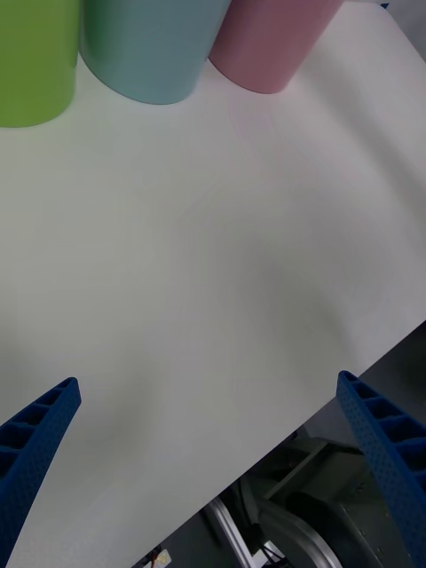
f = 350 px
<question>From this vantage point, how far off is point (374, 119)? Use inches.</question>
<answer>24.0 inches</answer>
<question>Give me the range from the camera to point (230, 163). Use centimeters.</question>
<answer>43.8 centimeters</answer>
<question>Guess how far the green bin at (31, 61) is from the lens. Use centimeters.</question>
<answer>29.0 centimeters</answer>
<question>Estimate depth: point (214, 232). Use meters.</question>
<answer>0.391 meters</answer>
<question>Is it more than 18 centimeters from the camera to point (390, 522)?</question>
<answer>yep</answer>
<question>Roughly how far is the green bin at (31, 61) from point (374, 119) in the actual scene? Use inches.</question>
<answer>21.8 inches</answer>
